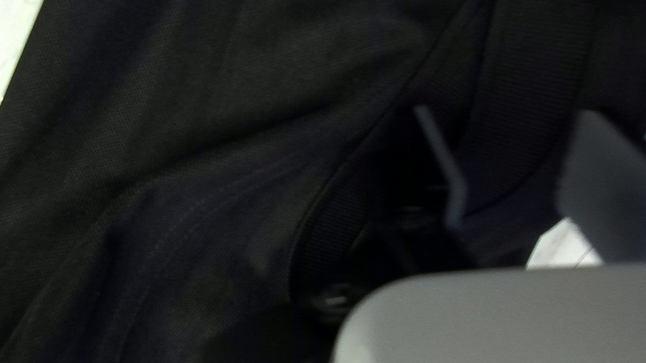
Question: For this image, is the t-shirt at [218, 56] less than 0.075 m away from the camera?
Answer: no

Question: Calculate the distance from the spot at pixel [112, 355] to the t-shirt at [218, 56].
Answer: 92 mm

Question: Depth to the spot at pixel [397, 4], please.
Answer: 166 mm

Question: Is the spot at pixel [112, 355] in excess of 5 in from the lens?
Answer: yes

